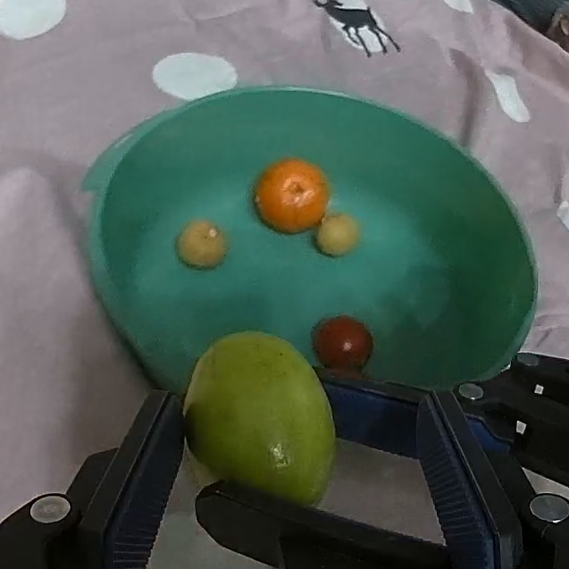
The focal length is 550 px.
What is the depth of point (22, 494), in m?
0.209
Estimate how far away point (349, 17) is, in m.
0.516
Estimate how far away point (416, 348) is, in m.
0.298
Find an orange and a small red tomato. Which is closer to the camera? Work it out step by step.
Orange: at (292, 192), depth ≈ 31.5 cm
Small red tomato: at (342, 341), depth ≈ 26.8 cm
Compare the depths: 26.8 < 31.5
Closer to the camera: small red tomato
